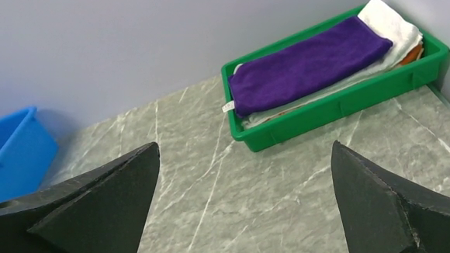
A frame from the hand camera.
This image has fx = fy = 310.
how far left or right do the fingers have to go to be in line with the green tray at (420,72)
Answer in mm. Right by 269 millimeters
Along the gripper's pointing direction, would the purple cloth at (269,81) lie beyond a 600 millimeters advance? Nope
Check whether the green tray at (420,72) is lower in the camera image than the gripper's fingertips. Nope
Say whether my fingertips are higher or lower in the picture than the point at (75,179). Higher
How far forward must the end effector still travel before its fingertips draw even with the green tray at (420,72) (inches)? 11.2 inches
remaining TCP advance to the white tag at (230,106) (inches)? 11.4 inches
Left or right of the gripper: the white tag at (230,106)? Left
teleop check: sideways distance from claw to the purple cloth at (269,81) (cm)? Right by 3.1 centimeters
